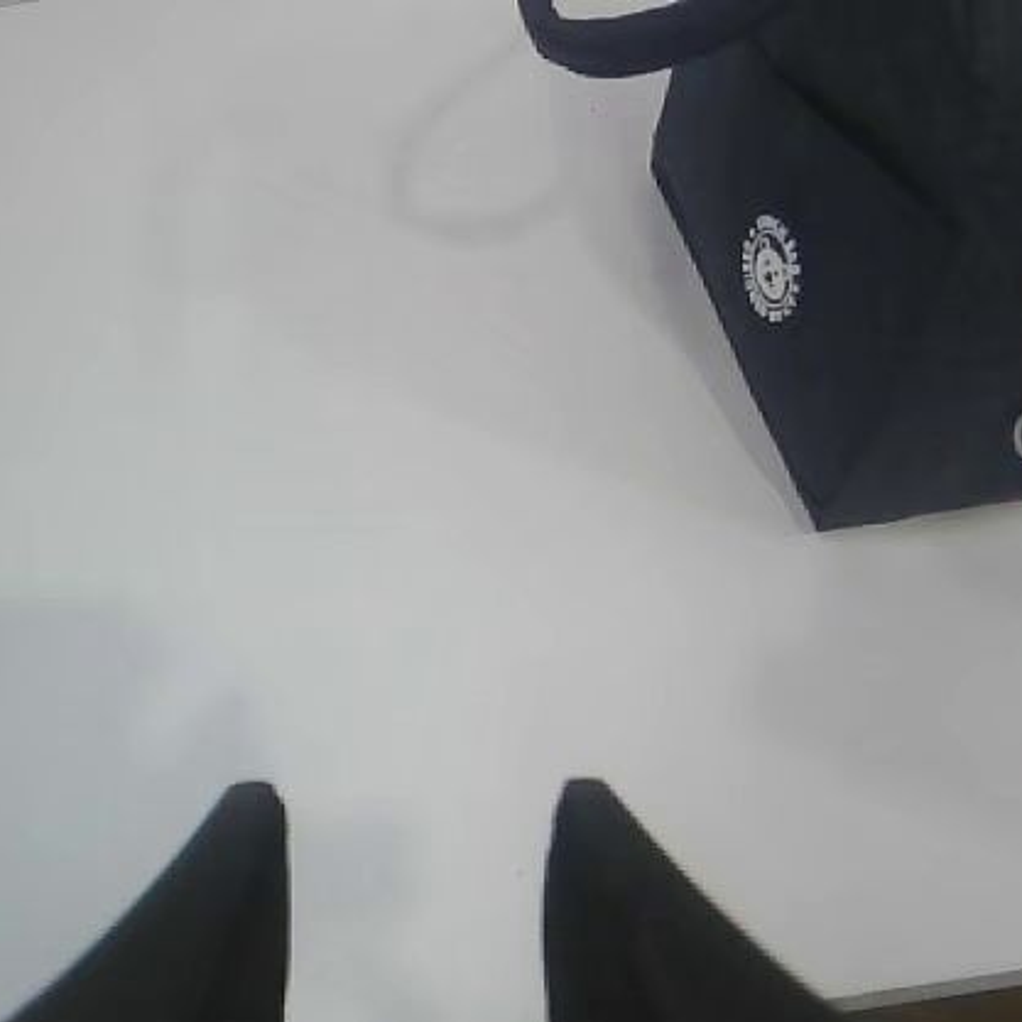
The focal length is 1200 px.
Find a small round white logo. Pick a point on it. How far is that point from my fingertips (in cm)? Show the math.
Where the fingertips would meet: pixel (419, 904), depth ≈ 12.0 cm
Small round white logo: pixel (783, 268), depth ≈ 36.3 cm
Ahead = object depth - fingertip depth = 36.3 - 12.0 = 24.3 cm
Right of the fingertips ≈ 11.4 cm
Down from the fingertips ≈ -11.9 cm
Distance = √(ahead² + right² + down²) = √(24.3² + 11.4² + (-11.9)²) = 29.4 cm
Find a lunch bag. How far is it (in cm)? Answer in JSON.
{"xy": [932, 243], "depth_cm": 30.1}
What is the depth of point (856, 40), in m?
0.303
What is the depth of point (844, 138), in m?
0.315
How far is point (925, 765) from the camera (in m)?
0.341
